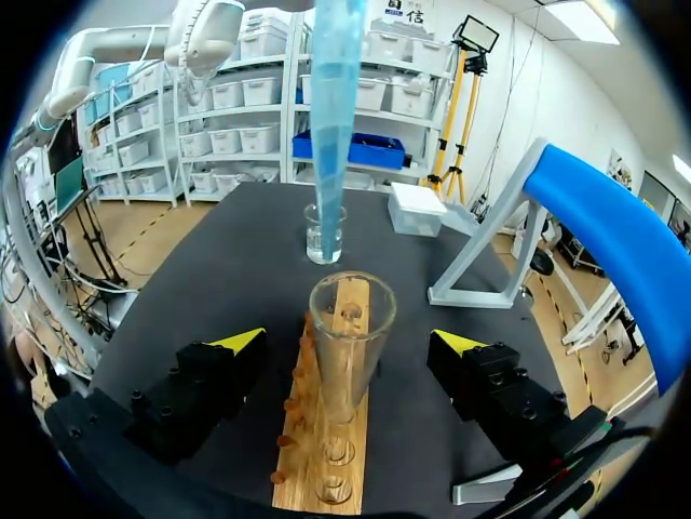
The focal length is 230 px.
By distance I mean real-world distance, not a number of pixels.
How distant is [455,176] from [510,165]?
3.327ft

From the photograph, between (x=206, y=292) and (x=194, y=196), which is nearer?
(x=206, y=292)

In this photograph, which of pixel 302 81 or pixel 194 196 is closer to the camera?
pixel 302 81

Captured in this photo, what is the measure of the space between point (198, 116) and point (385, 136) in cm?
176.7

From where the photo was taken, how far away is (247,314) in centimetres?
27.6

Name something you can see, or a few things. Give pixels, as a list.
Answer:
- clear glass test tube (351, 325)

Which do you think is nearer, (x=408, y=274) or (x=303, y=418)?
(x=303, y=418)

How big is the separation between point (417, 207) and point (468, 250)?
19.0cm

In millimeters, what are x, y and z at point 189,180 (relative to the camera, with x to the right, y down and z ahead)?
(-1780, -799, 1971)

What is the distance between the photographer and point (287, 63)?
1.18 m

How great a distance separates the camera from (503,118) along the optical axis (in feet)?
5.39

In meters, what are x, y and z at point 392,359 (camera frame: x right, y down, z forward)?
(0.050, 0.127, 0.247)

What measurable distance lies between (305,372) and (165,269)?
31.5cm

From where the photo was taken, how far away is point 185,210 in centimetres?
190.5

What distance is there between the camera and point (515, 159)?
75.84 inches

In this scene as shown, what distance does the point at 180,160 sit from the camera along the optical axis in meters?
1.65

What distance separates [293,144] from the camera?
1540 millimetres

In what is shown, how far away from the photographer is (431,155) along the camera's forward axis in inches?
75.24
